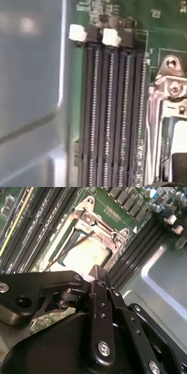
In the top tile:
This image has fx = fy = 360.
Who is nearer to the camera, the point at (18, 1) or the point at (47, 120)? Reply in plain English.
=> The nearer one is the point at (18, 1).
Which of these two is further from the camera: the point at (162, 92), the point at (43, 172)? Reply in plain English.
=> Probably the point at (43, 172).
For this image, determine the depth of the point at (158, 97). (in centimeters) Round it. Reply in plain English.
=> Its depth is about 19 cm.
Given 41 cm, is the point at (24, 167) nearer the camera than that? Answer yes or no.
=> Yes
How far is the point at (158, 97) from the point at (47, 120)? (in centimeters) Round it. Reply in plain English.
=> Around 7 cm, point to point.
Please report the distance between the lens and the point at (112, 47). (in centimeters) Round it. Reply in plain English.
=> Maybe 19 cm.
Not the pixel distance, the real one: how far is the point at (24, 167) from the point at (112, 47)? (in centimeters) Round it. Reply in plain English.
=> Best guess: 8 cm.
